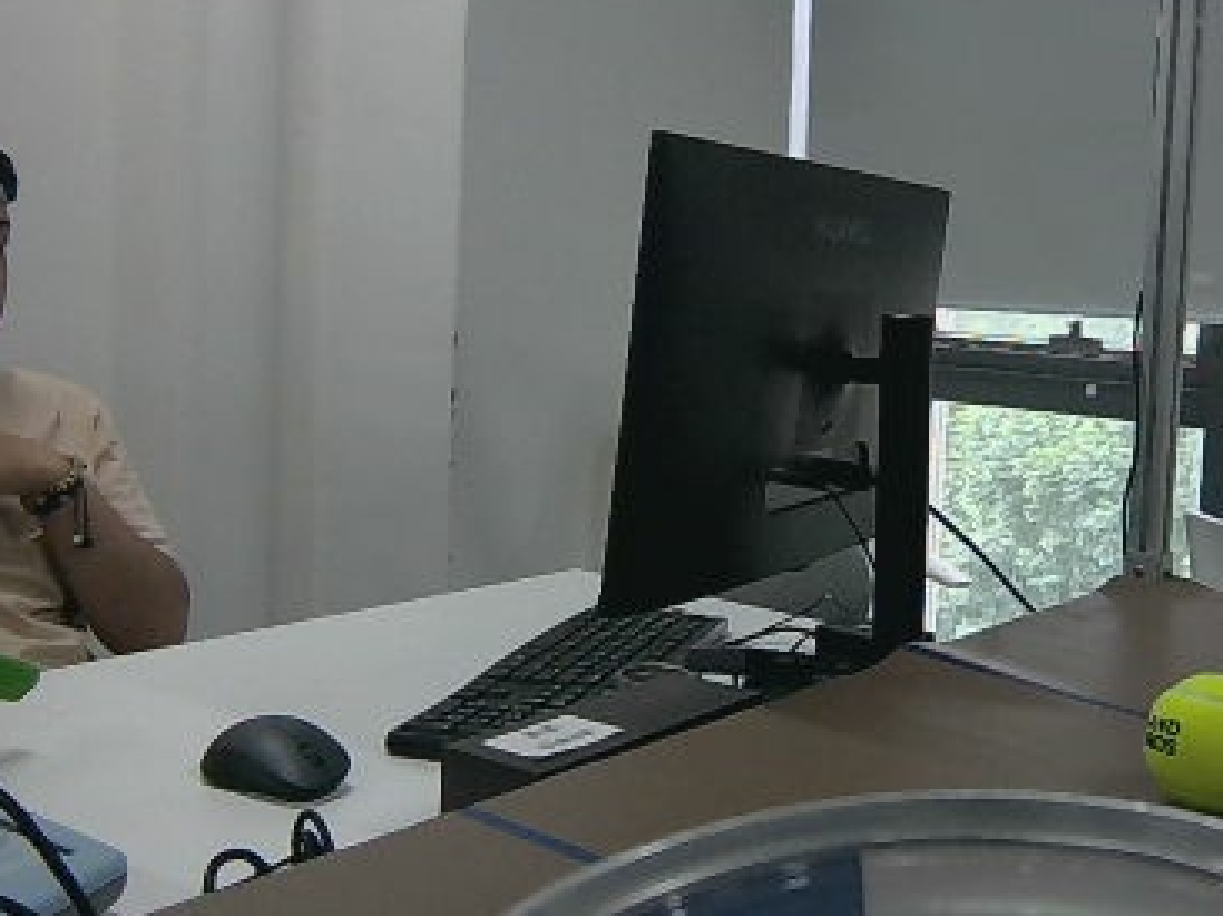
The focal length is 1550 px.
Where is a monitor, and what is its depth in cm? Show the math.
Location: (790, 275)
Opposite edges: (764, 575), (810, 160)
Span in pixels = sqrt((810 - 764)^2 + (575 - 160)^2) = 418 px
Physical span: about 31.3 cm
Depth = focal length * physical span / span in pixels = 1550 * 31.3 / 418 = 116.1 cm
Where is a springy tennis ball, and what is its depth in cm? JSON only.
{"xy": [1211, 743], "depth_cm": 77.4}
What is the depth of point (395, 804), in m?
1.025
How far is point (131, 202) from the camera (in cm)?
254.8
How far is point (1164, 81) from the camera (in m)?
1.345
